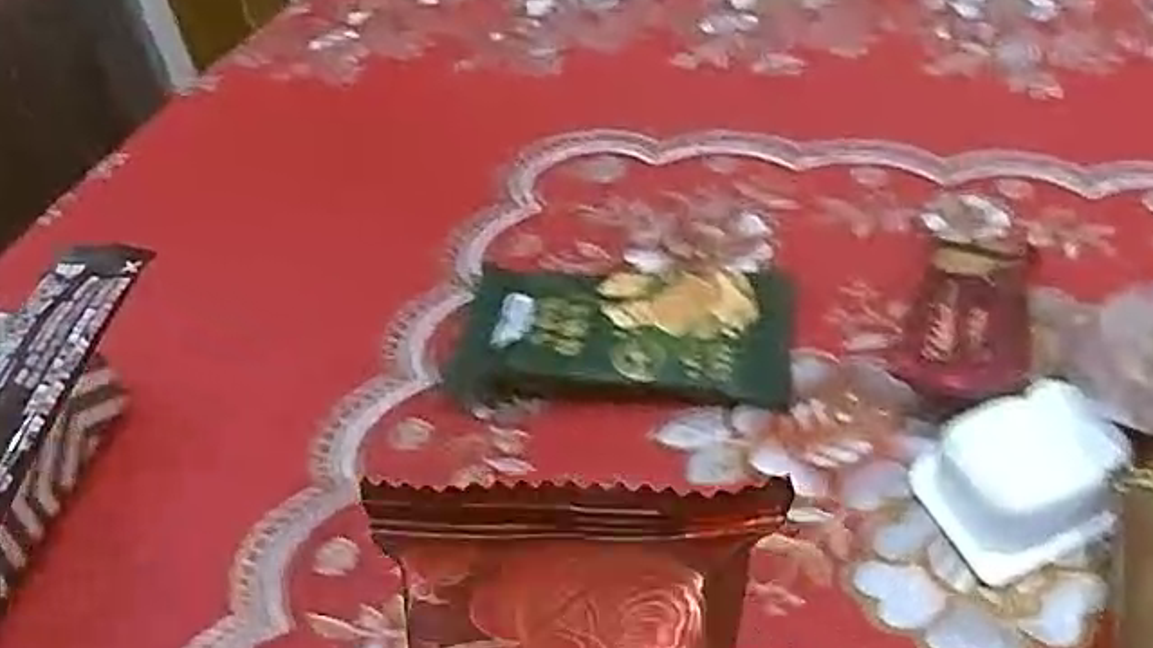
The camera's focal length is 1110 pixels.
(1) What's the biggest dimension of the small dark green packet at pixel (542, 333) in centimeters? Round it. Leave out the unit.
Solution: 10
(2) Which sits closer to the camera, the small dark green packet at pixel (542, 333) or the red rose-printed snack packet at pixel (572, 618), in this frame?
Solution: red rose-printed snack packet
